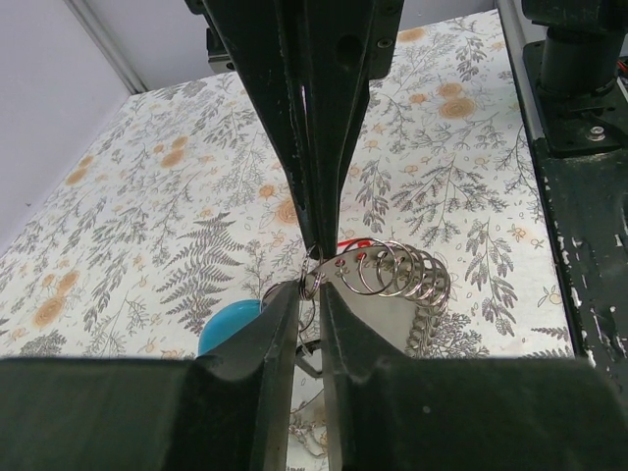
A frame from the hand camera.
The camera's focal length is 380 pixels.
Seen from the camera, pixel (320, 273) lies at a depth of 5.7 inches.
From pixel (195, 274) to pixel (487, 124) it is 13.7 inches.
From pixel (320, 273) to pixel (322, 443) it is 6.7 inches.
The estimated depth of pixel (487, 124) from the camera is 16.0 inches.
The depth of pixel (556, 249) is 11.7 inches.
